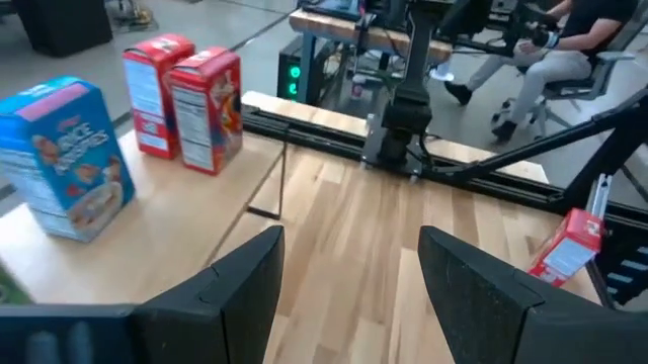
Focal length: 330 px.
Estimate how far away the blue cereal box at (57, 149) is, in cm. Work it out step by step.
Real size ≈ 13.3 cm
Opposite edges: (35, 86), (89, 240)
Apparent size = √((89 − 35)² + (240 − 86)²) = 163 px
Distance = focal length × real size ÷ apparent size = 330 × 13.3 ÷ 163 = 26.9 cm
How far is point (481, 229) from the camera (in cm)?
59.9
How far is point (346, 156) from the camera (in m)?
0.71
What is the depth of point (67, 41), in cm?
271.2
